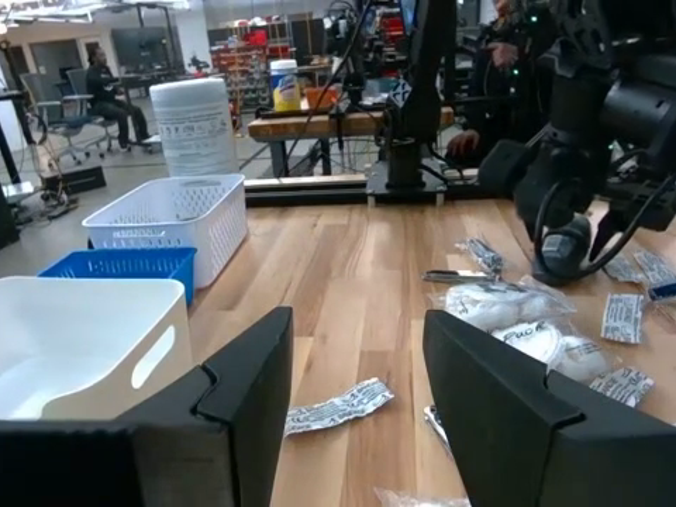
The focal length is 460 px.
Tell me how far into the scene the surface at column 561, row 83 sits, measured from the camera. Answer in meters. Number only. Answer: 0.389
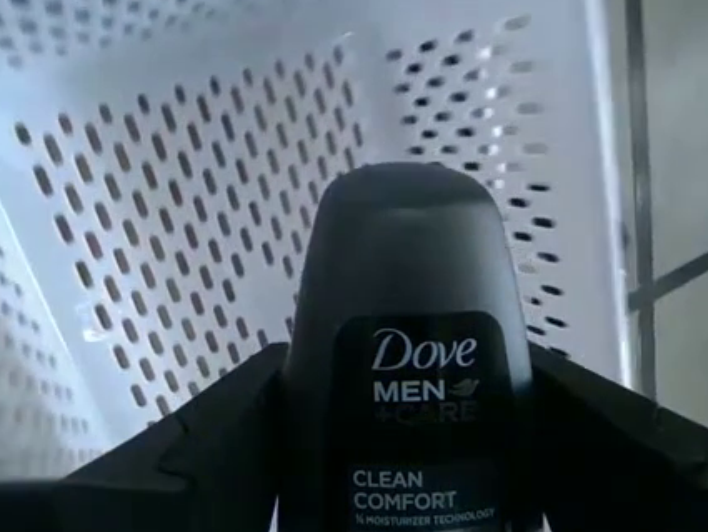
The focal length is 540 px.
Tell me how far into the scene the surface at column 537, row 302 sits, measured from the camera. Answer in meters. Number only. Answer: 0.171
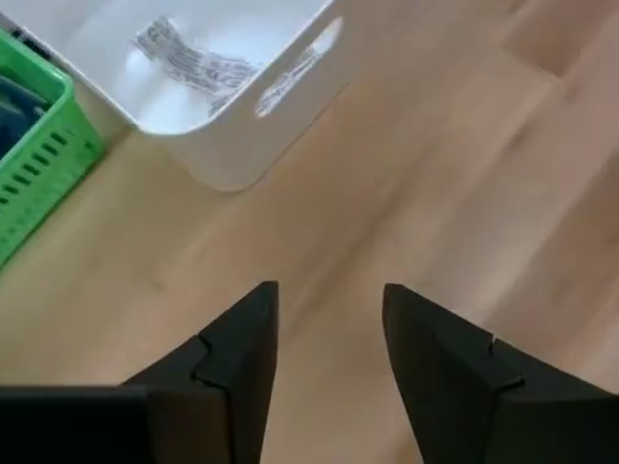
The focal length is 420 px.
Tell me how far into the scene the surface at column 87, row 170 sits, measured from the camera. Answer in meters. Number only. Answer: 0.251
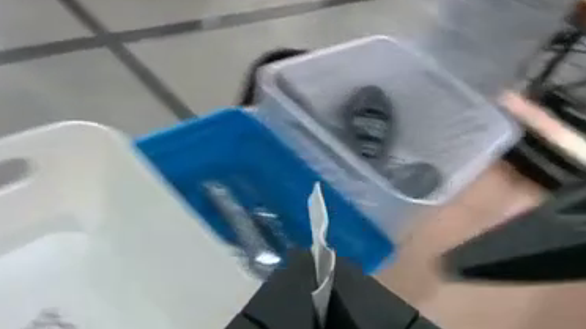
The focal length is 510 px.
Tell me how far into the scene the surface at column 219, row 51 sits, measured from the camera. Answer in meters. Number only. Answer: 2.232
